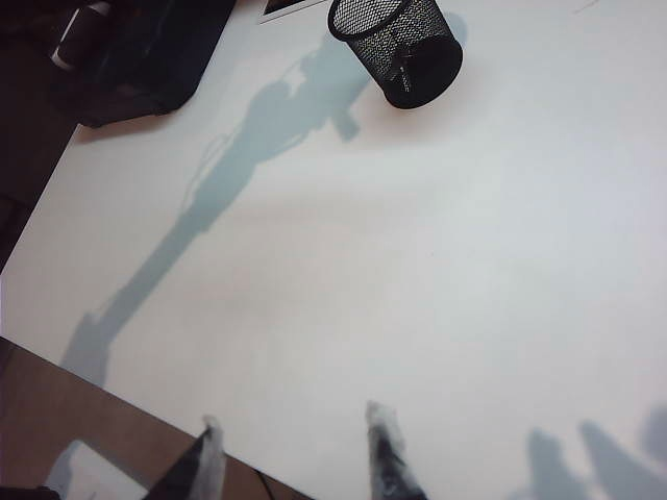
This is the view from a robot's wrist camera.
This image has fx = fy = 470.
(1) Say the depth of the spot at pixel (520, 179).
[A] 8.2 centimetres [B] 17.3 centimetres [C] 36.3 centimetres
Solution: [C]
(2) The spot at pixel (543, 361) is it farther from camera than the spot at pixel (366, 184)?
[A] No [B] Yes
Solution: [A]
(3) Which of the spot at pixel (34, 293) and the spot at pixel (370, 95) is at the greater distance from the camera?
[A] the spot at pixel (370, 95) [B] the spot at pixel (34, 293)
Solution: [B]
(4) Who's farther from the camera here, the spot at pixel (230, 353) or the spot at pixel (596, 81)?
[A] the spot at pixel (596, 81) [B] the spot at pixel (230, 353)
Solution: [B]
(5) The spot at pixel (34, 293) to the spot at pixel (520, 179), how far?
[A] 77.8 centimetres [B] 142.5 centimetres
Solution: [A]
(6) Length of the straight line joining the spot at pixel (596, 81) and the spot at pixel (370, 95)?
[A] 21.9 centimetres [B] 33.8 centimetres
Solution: [A]
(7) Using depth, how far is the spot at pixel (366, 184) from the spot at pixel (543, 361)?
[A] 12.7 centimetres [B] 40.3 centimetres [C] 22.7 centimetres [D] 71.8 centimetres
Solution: [C]
